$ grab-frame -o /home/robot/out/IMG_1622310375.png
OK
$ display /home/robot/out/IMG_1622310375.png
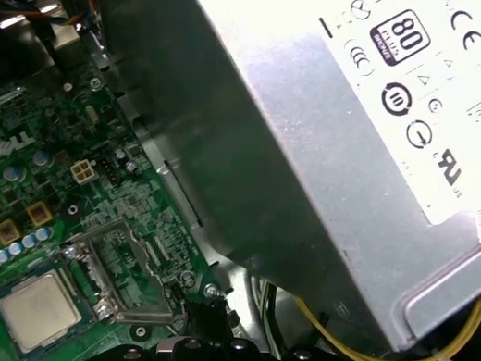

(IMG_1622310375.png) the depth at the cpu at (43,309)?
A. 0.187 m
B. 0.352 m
A
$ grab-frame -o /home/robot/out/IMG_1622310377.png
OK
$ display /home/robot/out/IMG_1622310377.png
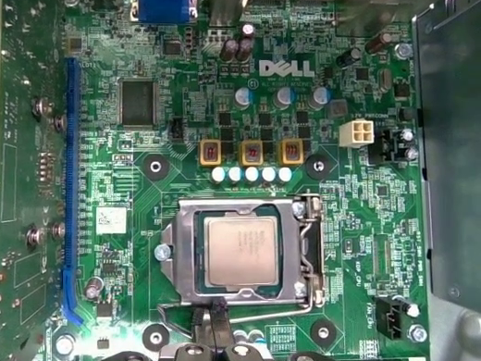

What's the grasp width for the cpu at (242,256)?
0.032 m
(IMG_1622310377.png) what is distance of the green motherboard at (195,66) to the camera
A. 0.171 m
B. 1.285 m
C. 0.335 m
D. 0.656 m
A
